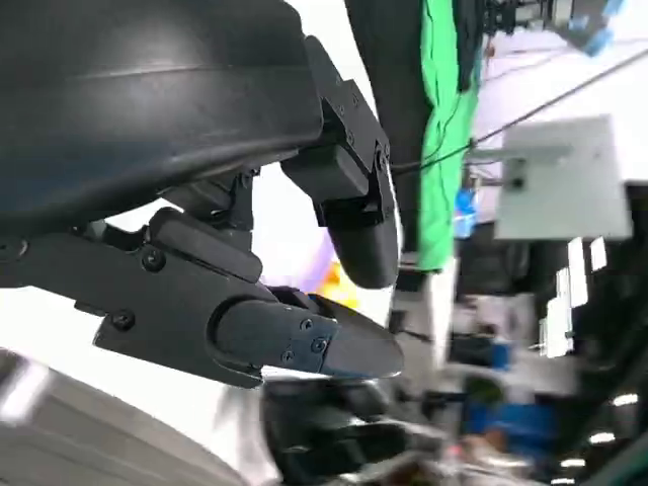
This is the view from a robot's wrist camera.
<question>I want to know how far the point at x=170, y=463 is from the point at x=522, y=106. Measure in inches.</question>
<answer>78 in</answer>
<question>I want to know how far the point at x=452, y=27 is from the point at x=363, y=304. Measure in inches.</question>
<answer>21 in</answer>
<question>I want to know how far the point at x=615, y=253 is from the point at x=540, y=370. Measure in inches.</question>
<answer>48 in</answer>
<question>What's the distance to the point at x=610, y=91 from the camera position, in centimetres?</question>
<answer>157 cm</answer>
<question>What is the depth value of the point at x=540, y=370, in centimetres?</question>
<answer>366 cm</answer>
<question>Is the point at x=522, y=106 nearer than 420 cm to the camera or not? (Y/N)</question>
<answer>Y</answer>
